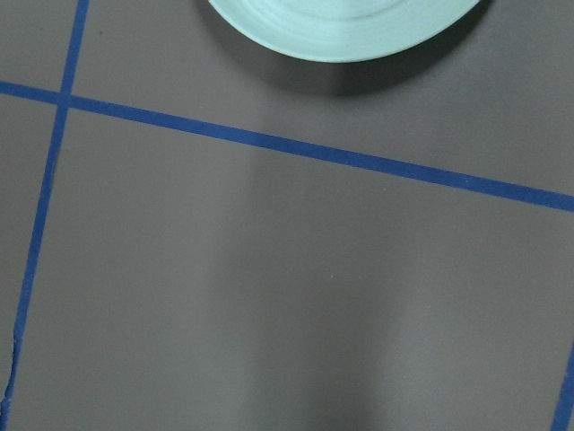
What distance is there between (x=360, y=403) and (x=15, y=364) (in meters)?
0.287

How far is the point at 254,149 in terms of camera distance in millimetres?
310

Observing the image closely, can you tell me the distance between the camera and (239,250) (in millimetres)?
314

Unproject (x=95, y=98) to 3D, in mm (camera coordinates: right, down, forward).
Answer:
(-153, -92, 331)

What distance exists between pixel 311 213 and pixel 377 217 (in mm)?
47

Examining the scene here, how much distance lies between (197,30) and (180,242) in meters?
0.162

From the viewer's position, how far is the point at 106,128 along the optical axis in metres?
0.330

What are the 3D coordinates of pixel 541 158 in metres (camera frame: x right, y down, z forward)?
(0.170, -0.037, 0.277)

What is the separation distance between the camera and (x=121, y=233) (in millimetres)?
330

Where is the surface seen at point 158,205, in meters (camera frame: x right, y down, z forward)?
(-0.101, -0.007, 0.324)

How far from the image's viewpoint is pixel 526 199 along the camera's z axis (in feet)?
0.915

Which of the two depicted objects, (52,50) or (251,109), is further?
(52,50)

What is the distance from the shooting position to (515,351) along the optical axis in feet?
0.928

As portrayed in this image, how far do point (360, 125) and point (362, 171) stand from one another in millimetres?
33

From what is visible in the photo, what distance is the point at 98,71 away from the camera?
1.082 ft

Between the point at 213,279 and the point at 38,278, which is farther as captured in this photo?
the point at 38,278

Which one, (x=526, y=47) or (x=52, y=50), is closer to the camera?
(x=526, y=47)

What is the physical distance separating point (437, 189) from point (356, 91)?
0.090 m

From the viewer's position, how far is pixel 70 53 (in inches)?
13.13

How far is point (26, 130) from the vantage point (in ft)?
1.121

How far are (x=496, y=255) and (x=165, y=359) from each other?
258mm
